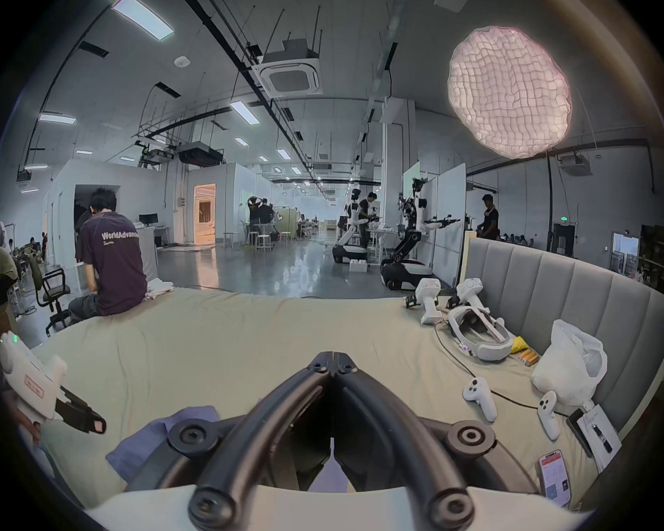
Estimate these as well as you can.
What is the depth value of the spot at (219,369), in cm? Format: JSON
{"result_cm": 44.7}
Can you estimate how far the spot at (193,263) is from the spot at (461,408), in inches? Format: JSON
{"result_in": 188.8}
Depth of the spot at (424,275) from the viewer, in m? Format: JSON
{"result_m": 2.465}
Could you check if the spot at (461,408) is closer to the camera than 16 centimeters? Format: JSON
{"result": false}
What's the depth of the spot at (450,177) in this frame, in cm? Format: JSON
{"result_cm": 246.3}
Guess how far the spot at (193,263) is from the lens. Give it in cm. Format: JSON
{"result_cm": 375.0}
